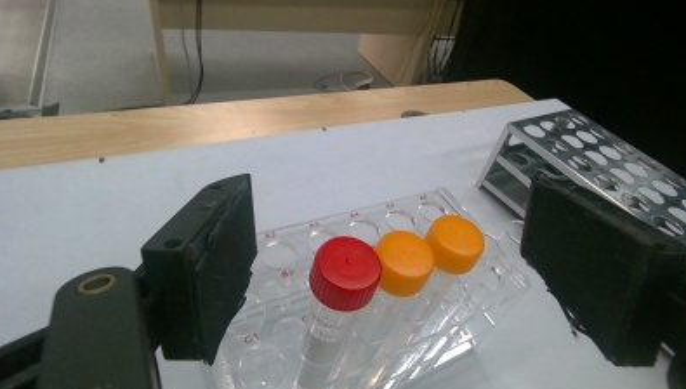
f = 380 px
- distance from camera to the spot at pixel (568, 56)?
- roughly 111.0 cm
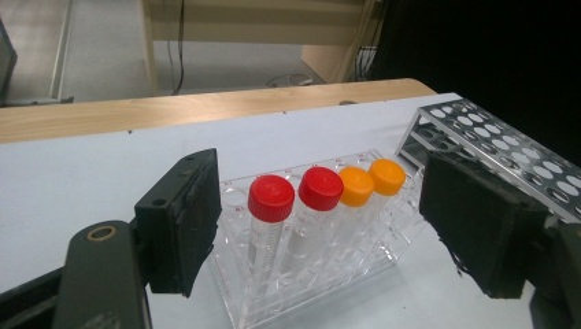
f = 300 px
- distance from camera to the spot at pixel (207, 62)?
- roughly 204.1 cm
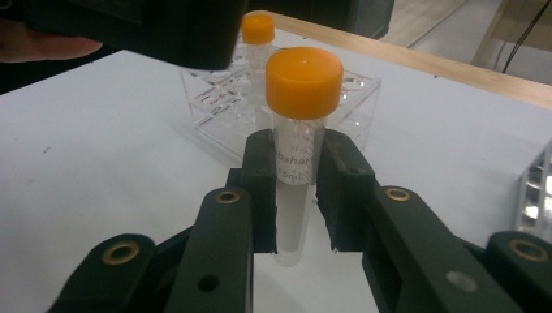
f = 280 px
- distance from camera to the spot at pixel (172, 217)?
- roughly 22.0 cm
